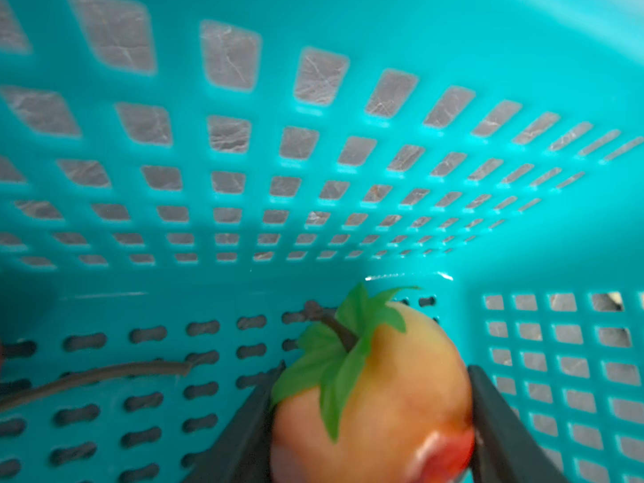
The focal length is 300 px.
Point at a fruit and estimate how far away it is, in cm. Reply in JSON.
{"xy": [372, 418], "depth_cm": 6.8}
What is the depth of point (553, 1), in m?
0.042
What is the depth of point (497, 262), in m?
0.129
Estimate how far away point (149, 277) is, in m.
0.098
